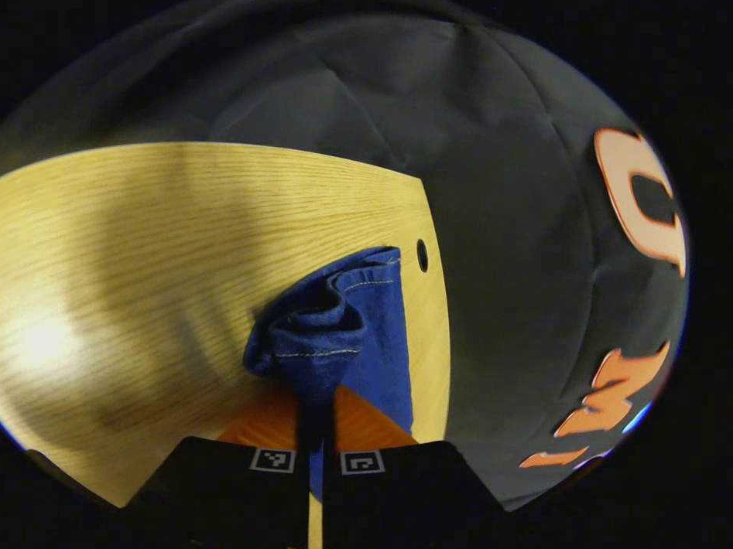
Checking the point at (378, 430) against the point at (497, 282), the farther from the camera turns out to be the point at (497, 282).
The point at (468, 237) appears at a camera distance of 0.506 meters.
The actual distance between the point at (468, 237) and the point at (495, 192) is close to 0.131 meters.
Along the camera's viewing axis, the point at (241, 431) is 0.070 meters out.
